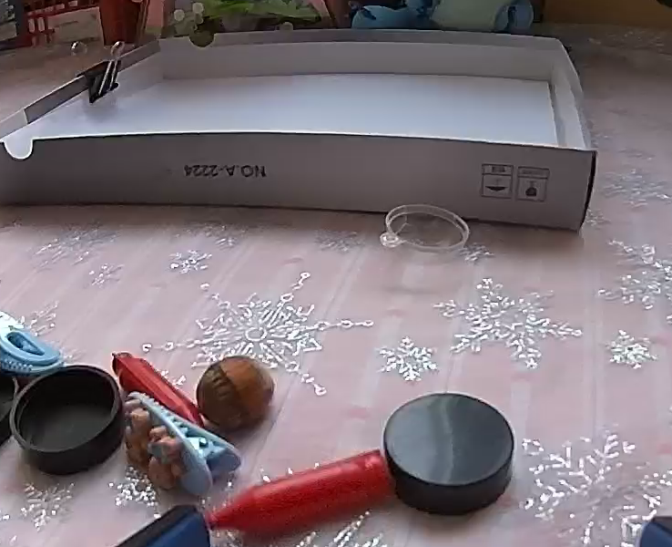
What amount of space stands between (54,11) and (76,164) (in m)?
0.44

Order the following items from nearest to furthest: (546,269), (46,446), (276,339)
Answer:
(46,446)
(276,339)
(546,269)

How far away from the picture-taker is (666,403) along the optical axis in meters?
0.18

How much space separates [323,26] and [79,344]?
1.163 feet

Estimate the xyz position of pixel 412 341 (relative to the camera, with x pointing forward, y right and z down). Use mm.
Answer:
(213, 24, 21)

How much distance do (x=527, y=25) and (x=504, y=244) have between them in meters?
0.27

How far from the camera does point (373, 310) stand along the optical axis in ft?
0.75

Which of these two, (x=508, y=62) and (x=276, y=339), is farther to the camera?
(x=508, y=62)

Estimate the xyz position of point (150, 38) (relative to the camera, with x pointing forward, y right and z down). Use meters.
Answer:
(0.533, -0.158, -0.198)

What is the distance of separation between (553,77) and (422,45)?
9.3 cm

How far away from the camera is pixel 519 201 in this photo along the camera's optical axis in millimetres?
266

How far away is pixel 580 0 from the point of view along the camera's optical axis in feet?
1.70

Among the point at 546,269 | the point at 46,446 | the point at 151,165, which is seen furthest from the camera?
the point at 151,165

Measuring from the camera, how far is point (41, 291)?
0.838 ft

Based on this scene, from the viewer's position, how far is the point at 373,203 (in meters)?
0.28

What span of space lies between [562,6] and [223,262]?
415 mm

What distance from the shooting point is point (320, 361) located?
0.21 meters

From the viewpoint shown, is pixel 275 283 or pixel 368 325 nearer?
pixel 368 325

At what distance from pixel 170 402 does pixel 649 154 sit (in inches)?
11.27

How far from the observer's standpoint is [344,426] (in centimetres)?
18.4

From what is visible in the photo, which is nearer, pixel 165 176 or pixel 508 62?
pixel 165 176

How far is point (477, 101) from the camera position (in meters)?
0.41

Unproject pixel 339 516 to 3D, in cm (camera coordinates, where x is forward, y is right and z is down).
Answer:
(15.8, 0.0, 5.9)
